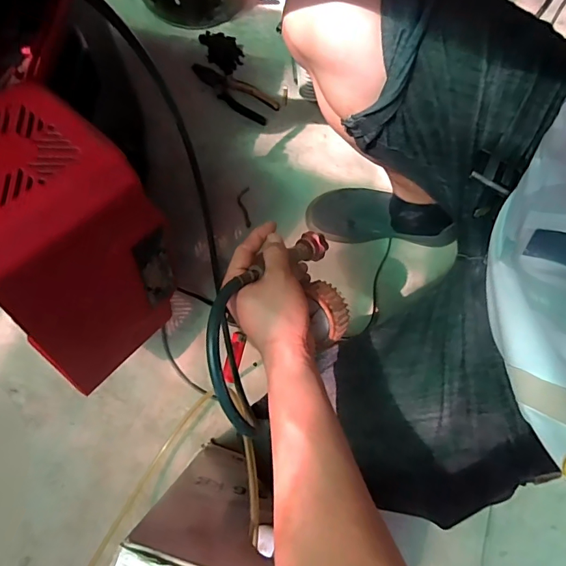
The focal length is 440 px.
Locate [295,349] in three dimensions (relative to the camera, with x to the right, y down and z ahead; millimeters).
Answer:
(10, 54, 356)

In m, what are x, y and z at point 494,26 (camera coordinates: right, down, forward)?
(0.192, -0.233, 0.398)

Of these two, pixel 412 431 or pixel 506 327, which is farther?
pixel 412 431

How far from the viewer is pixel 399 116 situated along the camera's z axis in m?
0.420

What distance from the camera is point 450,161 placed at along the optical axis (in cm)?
45.0

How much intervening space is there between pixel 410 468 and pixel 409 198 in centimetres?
39.9

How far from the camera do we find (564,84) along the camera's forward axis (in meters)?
0.405

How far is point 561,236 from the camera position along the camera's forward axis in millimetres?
287

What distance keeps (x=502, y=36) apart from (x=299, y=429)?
1.274 ft

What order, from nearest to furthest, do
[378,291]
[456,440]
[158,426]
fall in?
[456,440] → [158,426] → [378,291]

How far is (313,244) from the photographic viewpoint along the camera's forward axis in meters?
0.468

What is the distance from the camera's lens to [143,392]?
2.452 feet

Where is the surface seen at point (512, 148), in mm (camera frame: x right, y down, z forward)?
(220, -129, 419)

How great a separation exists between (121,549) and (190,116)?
0.741 metres

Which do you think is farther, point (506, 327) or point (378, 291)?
point (378, 291)

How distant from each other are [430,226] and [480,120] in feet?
0.971

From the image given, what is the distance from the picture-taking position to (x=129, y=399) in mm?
745

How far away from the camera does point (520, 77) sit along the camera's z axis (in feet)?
1.308

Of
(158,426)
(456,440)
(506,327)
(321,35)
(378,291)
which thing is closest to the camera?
(506,327)

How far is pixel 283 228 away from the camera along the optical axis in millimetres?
820

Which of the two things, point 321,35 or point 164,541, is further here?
point 321,35

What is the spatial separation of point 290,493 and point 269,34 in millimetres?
927

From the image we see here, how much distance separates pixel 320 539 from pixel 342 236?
1.876ft
